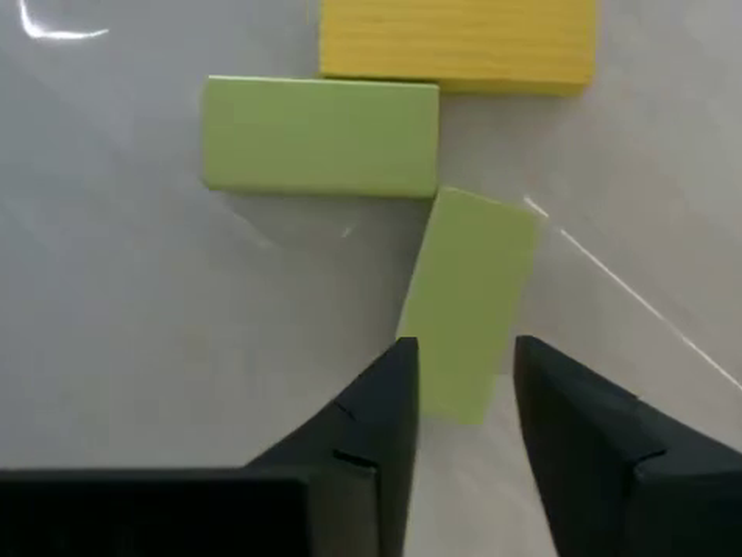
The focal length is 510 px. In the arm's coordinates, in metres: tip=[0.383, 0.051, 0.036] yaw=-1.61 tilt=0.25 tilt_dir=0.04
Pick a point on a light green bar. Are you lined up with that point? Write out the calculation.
Light green bar: at (471, 297)
Where the gripper would land: (472, 340)
Error right in the picture: about 0.000 m
Error up in the picture: about 0.012 m
Picture right, in the arm's axes = (cos(yaw), sin(yaw)) = (cos(-1.61), sin(-1.61)) = (-0.039, -0.999)
Picture up, in the arm's axes = (-sin(yaw), cos(yaw)) = (0.999, -0.039)
Move = error right * picture right + error up * picture up = 0.000 * (-0.039, -0.999) + 0.012 * (0.999, -0.039) = (0.012, 0.000) m
Target = tip + move = (0.383, 0.051) + (0.012, 0.000) = (0.395, 0.051) m
Distance to move = sqrt(0.012^2 + 0.000^2) = 0.012 m
Lined up (within 0.02 m)? 0.012 < 0.02, so yes
